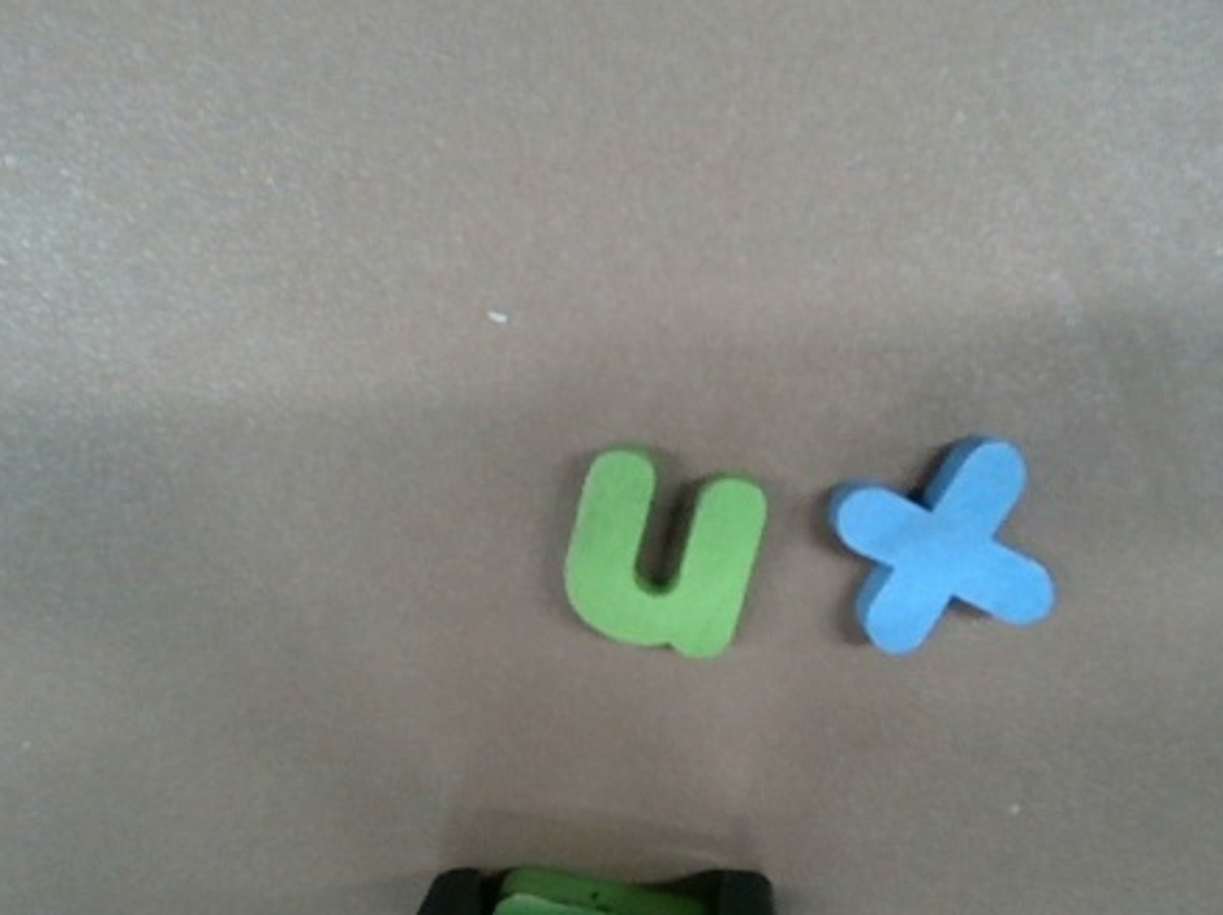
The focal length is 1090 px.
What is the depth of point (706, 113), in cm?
13.3
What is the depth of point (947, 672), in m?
0.15
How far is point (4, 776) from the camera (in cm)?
15.3
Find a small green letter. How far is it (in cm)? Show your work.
Location: (687, 614)
Opposite edges: (575, 532), (751, 576)
Size in pixels = sqrt((751 - 575)^2 + (576 - 532)^2) = 181 px
Actual size: about 2.3 cm
Distance from the camera = focal length * actual size / size in pixels = 1090 * 2.3 / 181 = 13.9 cm
